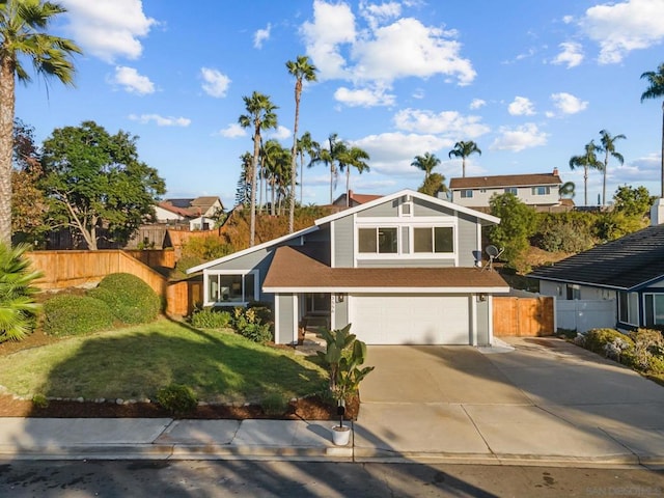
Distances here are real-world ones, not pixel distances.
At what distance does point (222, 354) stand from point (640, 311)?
16300mm

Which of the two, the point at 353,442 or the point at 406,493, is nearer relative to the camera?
the point at 406,493

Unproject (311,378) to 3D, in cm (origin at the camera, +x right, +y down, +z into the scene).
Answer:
(-58, 371, 1262)

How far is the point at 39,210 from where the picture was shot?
25.6 m

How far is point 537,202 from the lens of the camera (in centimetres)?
5878

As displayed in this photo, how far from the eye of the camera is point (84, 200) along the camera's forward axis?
29016 millimetres

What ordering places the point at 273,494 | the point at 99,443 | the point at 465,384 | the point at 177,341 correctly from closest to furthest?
the point at 273,494 < the point at 99,443 < the point at 465,384 < the point at 177,341

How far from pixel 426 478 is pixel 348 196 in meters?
52.5

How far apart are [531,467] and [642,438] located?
280cm

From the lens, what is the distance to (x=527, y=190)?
58.6m

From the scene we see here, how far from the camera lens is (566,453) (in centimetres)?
811

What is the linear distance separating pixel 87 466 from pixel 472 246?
15053mm

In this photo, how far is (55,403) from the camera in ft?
33.5

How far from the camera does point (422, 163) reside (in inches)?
2537

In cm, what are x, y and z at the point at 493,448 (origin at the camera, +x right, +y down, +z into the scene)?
(304, 377, 829)

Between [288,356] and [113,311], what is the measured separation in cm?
831

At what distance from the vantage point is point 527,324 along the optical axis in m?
19.4

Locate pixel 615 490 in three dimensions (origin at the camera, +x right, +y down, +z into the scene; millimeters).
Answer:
(4474, 3803, 6930)

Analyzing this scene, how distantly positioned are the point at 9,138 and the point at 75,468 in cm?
1251

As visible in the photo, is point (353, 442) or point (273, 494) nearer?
point (273, 494)

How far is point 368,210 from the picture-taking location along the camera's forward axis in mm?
18234

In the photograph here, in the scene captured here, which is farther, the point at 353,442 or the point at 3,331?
the point at 3,331

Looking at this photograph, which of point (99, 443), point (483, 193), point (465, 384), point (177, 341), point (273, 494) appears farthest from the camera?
point (483, 193)
